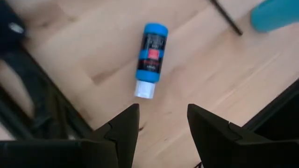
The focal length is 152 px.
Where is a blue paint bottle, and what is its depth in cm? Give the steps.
Location: (150, 59)
Opposite edges: (143, 97), (157, 23)
Apparent size = √((157 - 143)² + (97 - 23)²) = 75 px
Actual size ≈ 10.0 cm
Depth = focal length × actual size / apparent size = 152 × 10.0 / 75 = 20.3 cm
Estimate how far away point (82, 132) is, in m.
0.202
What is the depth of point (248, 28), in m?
0.253
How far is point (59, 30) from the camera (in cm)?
20.8
